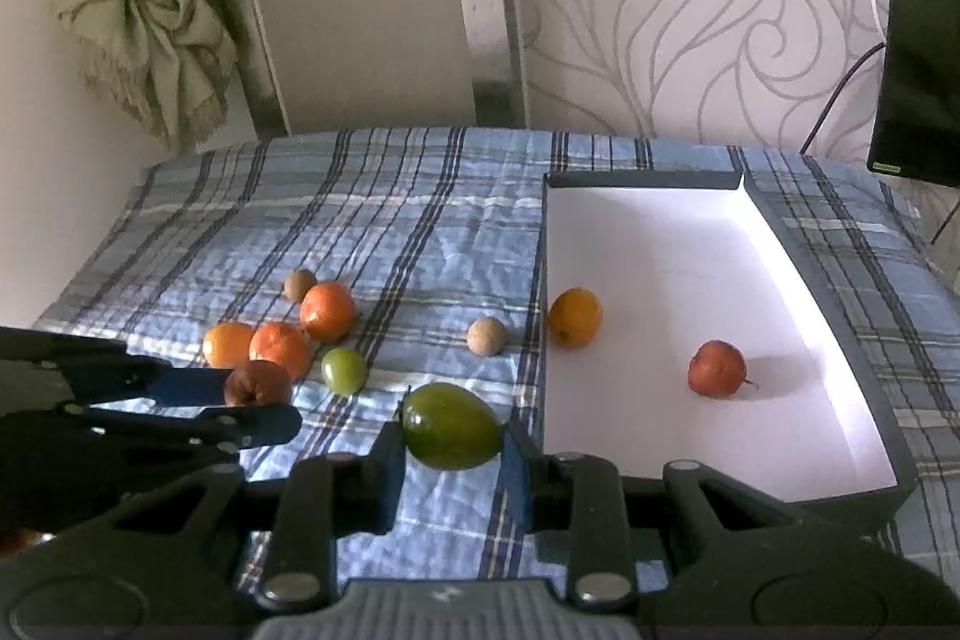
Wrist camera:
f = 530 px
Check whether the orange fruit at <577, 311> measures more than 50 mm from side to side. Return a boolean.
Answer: false
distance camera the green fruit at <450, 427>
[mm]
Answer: roughly 140 mm
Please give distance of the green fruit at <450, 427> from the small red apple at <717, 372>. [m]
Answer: roughly 0.175 m
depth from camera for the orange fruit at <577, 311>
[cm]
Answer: roughly 29.8 cm
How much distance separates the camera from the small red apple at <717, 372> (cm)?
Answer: roughly 24.8 cm
